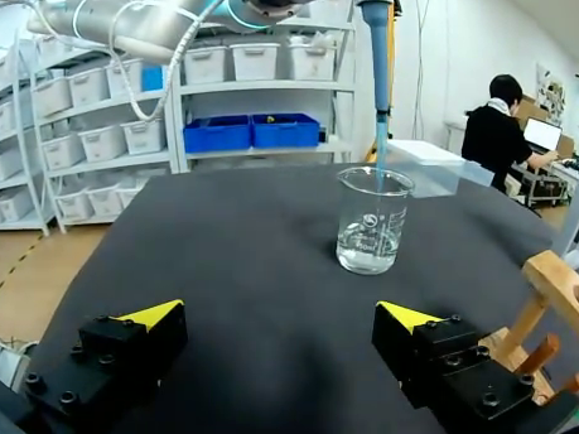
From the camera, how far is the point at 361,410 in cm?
11.9

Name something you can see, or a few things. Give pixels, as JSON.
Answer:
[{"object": "beaker", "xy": [374, 221]}]

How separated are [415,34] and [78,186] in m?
3.137

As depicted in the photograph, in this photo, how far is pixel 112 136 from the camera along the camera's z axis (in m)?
1.439

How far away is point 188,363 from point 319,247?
17.0cm

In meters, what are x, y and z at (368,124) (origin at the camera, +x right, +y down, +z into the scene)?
(0.695, -0.802, 2.149)

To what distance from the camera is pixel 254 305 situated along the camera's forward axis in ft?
0.648

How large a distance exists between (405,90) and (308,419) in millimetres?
2479

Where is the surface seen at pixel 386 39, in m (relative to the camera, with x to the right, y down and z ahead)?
(0.067, -0.120, 0.144)

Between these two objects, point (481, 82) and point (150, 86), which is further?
point (481, 82)

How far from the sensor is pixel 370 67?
192.4cm

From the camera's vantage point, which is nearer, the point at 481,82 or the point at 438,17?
the point at 438,17

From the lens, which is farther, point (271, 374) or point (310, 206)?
point (310, 206)

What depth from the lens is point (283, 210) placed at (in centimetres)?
34.7

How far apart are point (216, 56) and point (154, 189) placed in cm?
133.3

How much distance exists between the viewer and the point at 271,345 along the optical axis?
0.165 m

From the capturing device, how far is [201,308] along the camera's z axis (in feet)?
0.630

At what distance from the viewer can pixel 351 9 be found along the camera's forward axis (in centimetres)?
133.7
